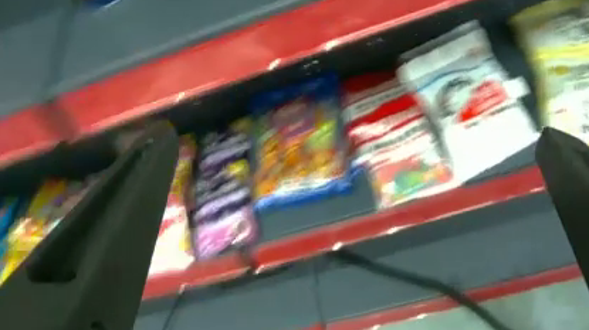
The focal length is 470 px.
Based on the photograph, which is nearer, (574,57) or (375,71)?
(574,57)

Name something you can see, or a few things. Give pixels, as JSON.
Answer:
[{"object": "black cable", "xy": [457, 299]}]

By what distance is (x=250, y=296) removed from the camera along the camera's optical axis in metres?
1.15

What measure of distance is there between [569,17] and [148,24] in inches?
26.23

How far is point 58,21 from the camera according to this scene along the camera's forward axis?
52.0cm

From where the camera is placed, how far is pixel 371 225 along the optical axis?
0.73m

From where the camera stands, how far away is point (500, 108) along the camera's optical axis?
68.9 centimetres

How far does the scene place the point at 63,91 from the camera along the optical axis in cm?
44.2

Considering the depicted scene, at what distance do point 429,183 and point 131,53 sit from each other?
0.46 m

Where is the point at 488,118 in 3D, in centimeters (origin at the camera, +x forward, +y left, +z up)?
(69.0, -29.4, 7.0)

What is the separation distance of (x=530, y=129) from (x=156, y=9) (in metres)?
0.54

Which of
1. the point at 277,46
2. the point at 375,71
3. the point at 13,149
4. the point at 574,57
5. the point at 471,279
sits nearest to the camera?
the point at 277,46

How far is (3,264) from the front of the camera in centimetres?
93.5

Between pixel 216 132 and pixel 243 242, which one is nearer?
pixel 243 242

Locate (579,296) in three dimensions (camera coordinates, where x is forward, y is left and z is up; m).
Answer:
(0.963, -0.611, -0.283)

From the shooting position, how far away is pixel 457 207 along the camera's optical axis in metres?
0.70

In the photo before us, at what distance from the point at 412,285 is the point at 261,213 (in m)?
0.44

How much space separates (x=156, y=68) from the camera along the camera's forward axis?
41.7 centimetres
